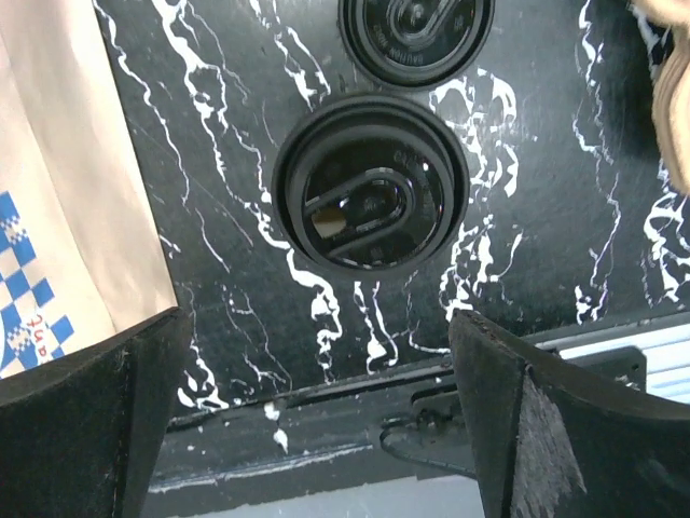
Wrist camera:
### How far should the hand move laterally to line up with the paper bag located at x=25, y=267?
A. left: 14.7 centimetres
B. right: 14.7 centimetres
A. left: 14.7 centimetres

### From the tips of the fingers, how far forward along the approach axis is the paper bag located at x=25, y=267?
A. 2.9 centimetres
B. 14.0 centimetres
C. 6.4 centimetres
C. 6.4 centimetres

